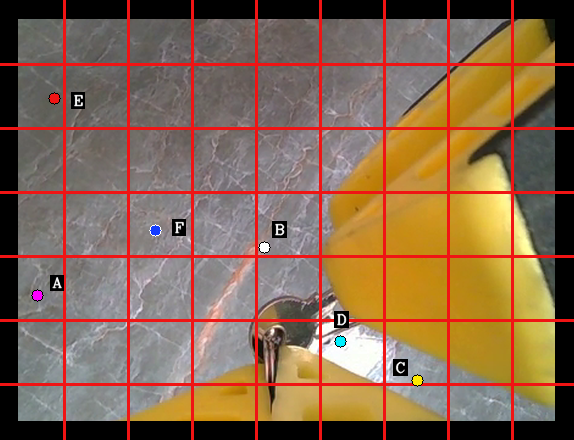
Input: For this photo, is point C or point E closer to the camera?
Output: In this photo, of point C and point E, the one closer to the camera is point E.
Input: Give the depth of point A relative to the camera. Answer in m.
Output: The camera depth at point A is 0.175 metres.
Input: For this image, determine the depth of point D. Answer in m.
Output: The camera depth at point D is 0.221 metres.
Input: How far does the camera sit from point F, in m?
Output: Seen from the camera, point F lies at a depth of 0.195 metres.
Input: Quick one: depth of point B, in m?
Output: Measured from the camera, point B is 0.213 metres away.
